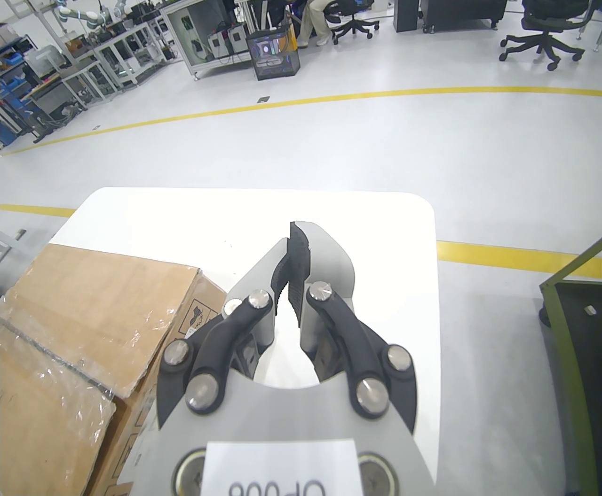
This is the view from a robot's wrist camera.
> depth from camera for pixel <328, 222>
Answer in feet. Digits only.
1.4
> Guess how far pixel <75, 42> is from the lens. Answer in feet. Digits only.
11.4
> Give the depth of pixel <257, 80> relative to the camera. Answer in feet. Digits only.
8.6
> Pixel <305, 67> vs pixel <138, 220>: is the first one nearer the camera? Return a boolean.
False
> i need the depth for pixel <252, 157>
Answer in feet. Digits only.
5.6
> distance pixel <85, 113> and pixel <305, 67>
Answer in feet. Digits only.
13.3
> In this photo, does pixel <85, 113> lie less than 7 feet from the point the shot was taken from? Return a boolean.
False
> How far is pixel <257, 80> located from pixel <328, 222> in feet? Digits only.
9.5
